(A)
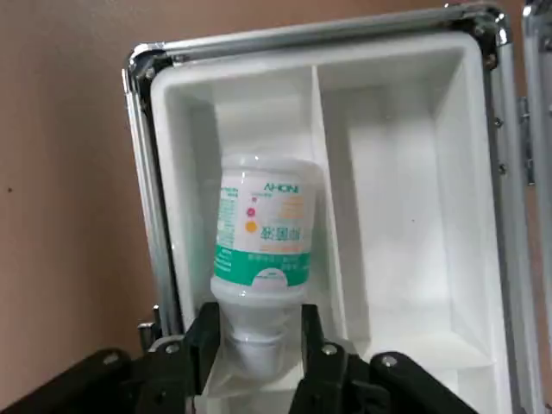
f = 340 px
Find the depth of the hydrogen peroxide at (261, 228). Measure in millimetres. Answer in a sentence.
The range from the camera to the hydrogen peroxide at (261, 228) is 133mm.

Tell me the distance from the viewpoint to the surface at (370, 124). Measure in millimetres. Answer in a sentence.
The surface at (370, 124) has a depth from the camera of 177mm.

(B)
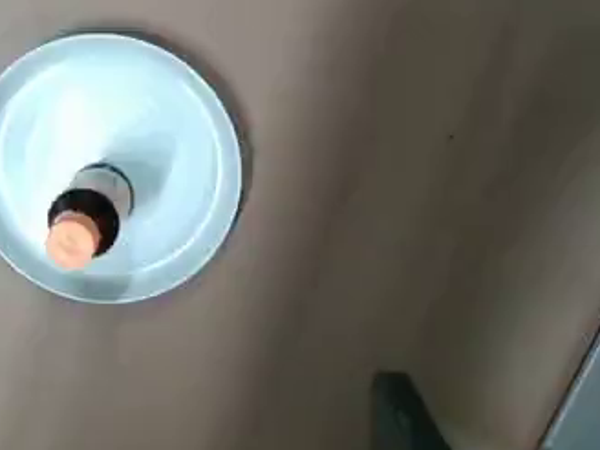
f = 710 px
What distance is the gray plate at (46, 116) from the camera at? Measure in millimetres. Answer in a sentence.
Along the camera's viewing axis, the gray plate at (46, 116) is 456mm out.

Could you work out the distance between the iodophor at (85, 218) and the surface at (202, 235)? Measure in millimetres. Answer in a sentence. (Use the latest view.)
distance from the iodophor at (85, 218) to the surface at (202, 235) is roughly 112mm

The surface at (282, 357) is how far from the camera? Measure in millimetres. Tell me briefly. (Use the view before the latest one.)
The surface at (282, 357) lies at roughly 148mm from the camera.

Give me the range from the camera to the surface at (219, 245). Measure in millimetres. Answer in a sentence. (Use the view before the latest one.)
The range from the camera to the surface at (219, 245) is 141mm.

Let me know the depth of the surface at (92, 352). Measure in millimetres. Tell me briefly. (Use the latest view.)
From the lens, the surface at (92, 352) is about 519mm away.

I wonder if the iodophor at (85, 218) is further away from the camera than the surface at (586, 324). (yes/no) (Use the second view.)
No.

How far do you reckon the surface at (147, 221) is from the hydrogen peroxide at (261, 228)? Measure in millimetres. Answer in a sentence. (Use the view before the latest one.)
The hydrogen peroxide at (261, 228) lies at a distance from the surface at (147, 221) of about 51mm.

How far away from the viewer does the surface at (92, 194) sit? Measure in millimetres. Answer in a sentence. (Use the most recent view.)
As far as I can tell, the surface at (92, 194) is 413mm from the camera.

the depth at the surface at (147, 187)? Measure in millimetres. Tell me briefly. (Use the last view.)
The camera is separated from the surface at (147, 187) by 480mm.

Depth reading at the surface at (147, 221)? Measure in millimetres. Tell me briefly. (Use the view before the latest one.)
Measured from the camera, the surface at (147, 221) is 144mm away.

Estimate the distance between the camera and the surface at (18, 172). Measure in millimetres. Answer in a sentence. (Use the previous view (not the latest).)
The image puts the surface at (18, 172) at a depth of 259mm.

